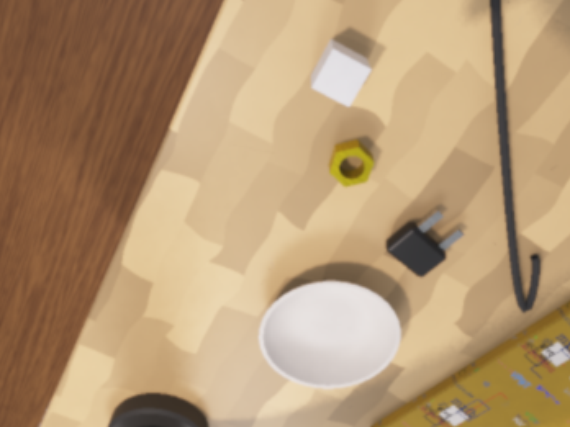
Where along the depth axis is the spot at 462,198, counting from the camera?
~378 mm

What is the depth value of the nut at pixel 357,172?
~362 mm

In this picture, how far from the camera is the charger at pixel 421,244?
~382 mm

Farther one, the cube at pixel 339,72 or the book at pixel 554,398?
The book

What depth does the camera see the bowl at pixel 330,334 at?
~437 mm

